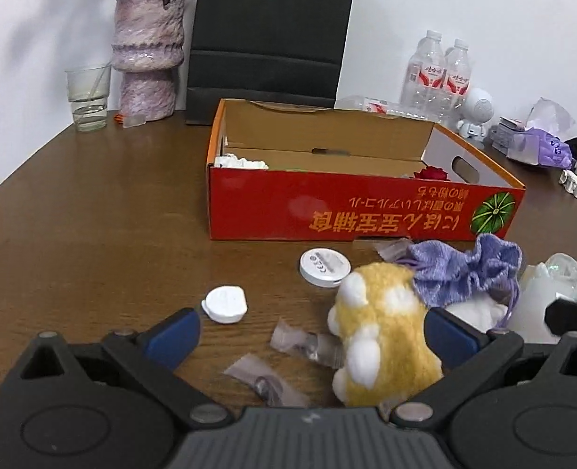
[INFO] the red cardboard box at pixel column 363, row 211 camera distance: 307 millimeters
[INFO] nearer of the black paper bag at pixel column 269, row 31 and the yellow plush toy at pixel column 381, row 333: The yellow plush toy
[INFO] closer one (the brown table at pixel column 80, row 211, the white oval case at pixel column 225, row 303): The white oval case
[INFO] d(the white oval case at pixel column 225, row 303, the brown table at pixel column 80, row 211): 209 millimeters
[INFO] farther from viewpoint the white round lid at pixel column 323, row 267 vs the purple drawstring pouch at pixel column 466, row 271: The white round lid
